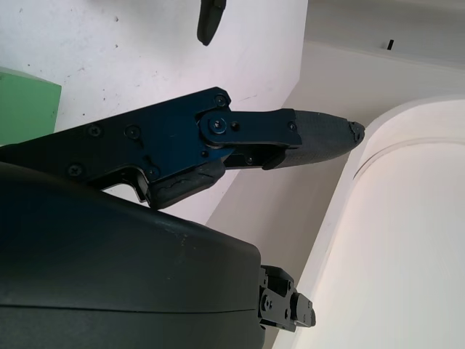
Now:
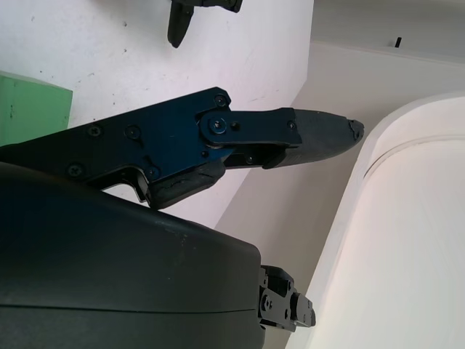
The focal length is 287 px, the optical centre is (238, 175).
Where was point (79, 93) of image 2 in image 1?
[68, 88]
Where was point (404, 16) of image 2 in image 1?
[396, 19]
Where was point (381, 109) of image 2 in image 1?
[372, 110]
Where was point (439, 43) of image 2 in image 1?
[430, 47]
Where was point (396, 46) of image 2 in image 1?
[388, 48]
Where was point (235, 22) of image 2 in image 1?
[228, 20]
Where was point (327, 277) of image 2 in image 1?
[316, 276]
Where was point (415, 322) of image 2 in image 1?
[401, 320]
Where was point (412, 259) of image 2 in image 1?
[399, 259]
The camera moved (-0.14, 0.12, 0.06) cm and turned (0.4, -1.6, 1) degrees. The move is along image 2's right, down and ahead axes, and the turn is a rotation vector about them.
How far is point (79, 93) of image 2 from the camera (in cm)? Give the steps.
Match in image 1: (68, 88)
Lens distortion: small
Corrected for the turn = (68, 88) rotated by (-0.4, 1.6, -1) degrees = (78, 94)
Disparity in x = 78 - 79 = -1 px, too small to triangulate
Depth by eye ~ 28.4 cm
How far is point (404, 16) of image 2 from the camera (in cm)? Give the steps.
Match in image 1: (396, 19)
Lens distortion: small
Corrected for the turn = (396, 19) rotated by (-0.4, 1.6, -1) degrees = (403, 16)
Disparity in x = 403 - 404 = -1 px, too small to triangulate
Depth by eye ~ 162.5 cm
